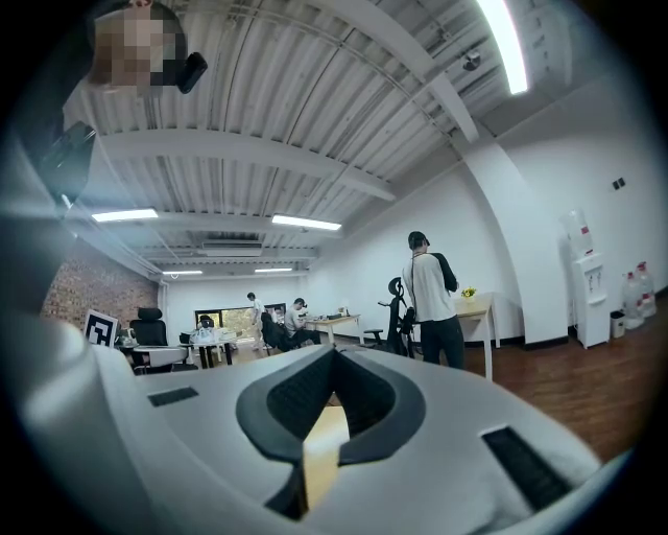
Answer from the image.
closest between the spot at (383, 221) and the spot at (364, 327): spot at (383, 221)
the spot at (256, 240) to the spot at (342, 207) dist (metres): 2.3
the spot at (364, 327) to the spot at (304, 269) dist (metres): 3.1
